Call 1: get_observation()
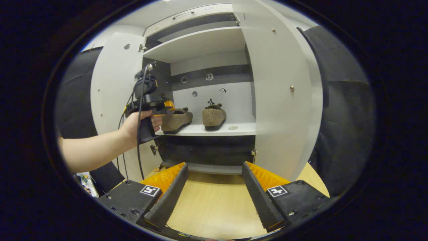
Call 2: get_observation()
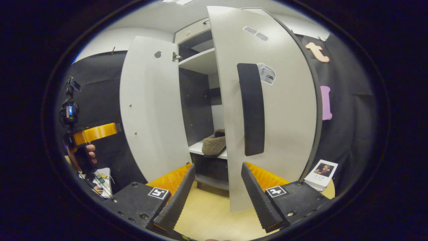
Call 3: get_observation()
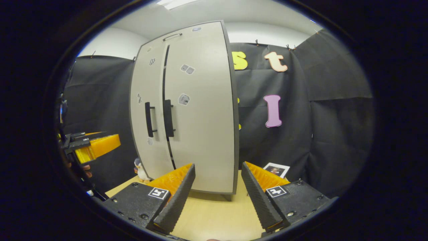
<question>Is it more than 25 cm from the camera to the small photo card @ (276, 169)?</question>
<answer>yes</answer>
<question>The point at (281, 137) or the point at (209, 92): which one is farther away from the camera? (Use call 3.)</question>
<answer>the point at (281, 137)</answer>
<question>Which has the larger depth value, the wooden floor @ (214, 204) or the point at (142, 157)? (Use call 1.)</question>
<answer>the point at (142, 157)</answer>
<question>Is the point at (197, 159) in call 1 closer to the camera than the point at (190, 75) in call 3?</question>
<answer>no</answer>
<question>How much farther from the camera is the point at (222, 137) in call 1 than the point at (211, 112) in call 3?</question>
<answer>29.5 cm</answer>
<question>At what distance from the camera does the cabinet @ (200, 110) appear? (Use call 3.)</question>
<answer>31.7 cm</answer>
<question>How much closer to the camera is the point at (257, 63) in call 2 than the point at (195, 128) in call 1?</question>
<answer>23.4 cm</answer>
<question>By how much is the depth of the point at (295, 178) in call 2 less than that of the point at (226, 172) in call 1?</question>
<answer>16.5 cm</answer>
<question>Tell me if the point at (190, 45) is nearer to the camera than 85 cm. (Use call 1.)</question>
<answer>yes</answer>
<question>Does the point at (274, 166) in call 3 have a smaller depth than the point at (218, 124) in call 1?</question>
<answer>no</answer>
